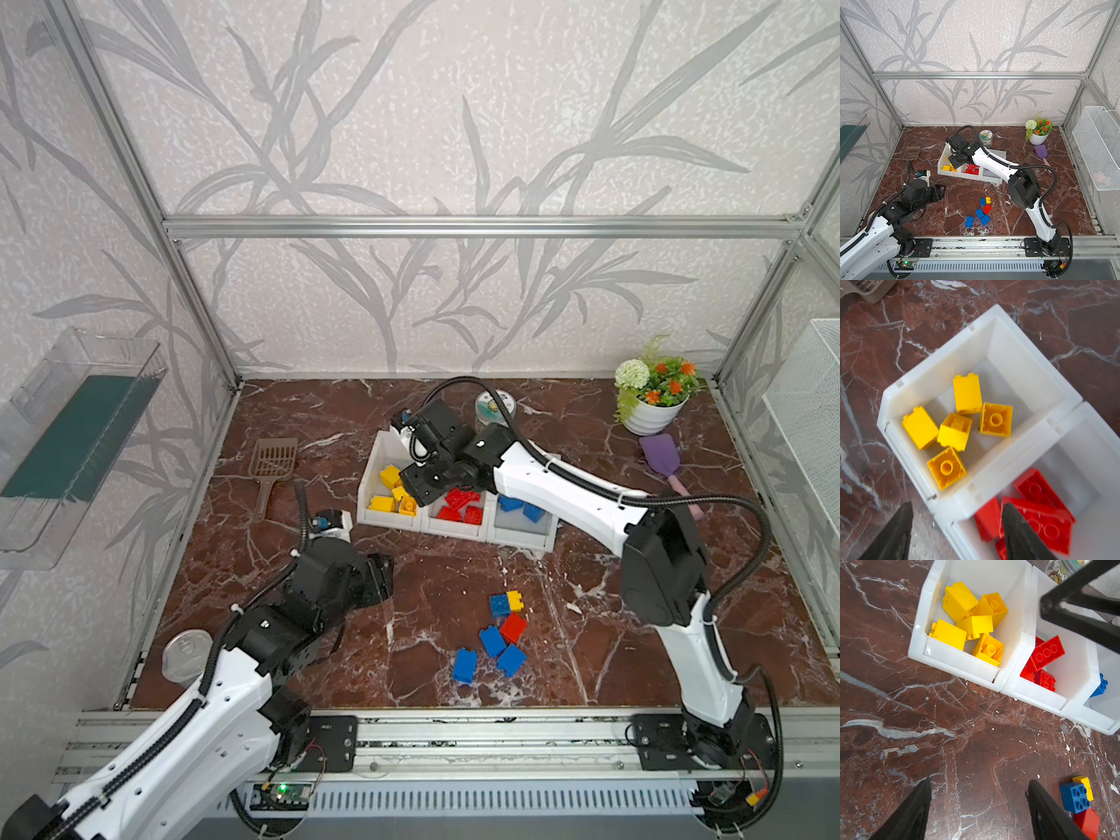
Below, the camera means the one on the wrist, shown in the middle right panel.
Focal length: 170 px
From the fingertips, the distance to the containers at pixel (1019, 351) comes to 5.8 in.
